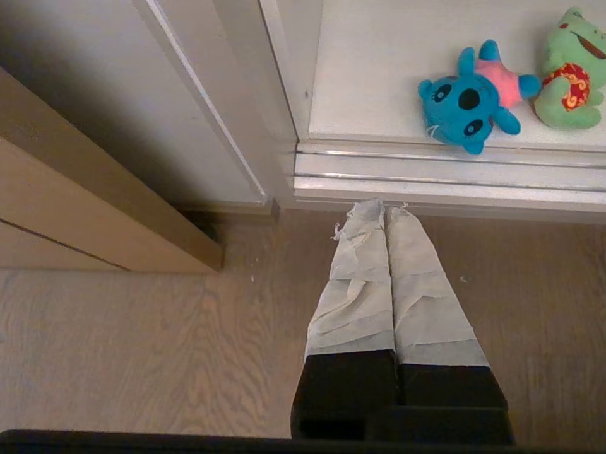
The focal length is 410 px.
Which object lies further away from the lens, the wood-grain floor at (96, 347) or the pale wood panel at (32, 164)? the wood-grain floor
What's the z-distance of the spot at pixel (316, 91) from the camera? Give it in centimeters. around 74.8 centimeters
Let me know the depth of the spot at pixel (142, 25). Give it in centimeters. around 33.3 centimeters
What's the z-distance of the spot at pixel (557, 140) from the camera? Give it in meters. around 0.660 meters
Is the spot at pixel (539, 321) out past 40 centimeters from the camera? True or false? true
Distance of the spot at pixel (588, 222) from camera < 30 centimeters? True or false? false
